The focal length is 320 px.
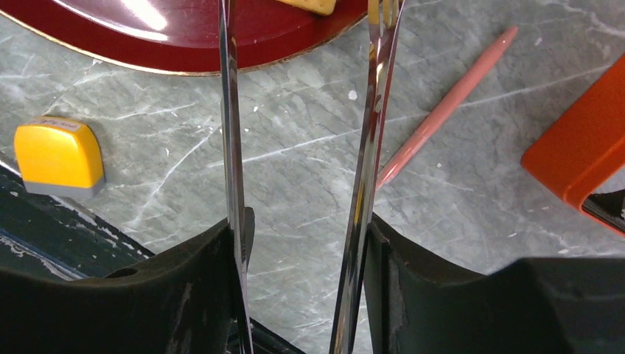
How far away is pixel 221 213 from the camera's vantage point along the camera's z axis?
0.891ft

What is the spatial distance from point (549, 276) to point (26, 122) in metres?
0.290

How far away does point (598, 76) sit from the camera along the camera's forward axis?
0.235 m

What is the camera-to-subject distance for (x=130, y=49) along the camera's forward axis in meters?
0.182

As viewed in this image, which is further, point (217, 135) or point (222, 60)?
point (217, 135)

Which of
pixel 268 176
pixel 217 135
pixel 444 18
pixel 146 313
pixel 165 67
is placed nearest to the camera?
pixel 146 313

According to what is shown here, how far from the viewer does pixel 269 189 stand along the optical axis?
262 mm

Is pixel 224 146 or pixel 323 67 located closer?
pixel 323 67

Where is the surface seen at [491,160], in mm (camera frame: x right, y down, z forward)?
(146, -13, 267)

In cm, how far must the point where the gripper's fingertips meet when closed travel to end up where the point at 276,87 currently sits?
10.7

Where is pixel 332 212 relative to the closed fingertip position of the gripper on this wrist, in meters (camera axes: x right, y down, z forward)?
(0.018, 0.014, 0.133)

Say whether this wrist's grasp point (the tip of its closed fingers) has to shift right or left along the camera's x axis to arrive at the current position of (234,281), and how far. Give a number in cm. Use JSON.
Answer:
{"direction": "left", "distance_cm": 2.5}

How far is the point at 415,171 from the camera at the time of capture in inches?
10.48

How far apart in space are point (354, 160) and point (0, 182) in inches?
10.47

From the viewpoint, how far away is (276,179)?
0.846 feet

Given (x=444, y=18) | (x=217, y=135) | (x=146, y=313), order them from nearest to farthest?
(x=146, y=313)
(x=444, y=18)
(x=217, y=135)

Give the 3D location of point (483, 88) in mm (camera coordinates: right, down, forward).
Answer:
(121, -63, 232)

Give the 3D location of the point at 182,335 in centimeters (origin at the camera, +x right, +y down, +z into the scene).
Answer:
(-3.1, 3.7, 7.3)

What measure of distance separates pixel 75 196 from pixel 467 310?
0.264m

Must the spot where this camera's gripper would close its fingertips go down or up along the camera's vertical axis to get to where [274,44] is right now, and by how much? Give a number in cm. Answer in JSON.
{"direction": "up", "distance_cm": 9.7}

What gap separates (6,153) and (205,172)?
0.137m

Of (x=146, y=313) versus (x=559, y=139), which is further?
(x=559, y=139)

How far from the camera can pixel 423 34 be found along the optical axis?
8.17 inches

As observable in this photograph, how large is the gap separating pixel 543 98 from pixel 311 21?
0.185m

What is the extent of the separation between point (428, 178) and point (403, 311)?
0.213m

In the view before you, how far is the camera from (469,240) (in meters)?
0.319

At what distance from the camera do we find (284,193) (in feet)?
0.873
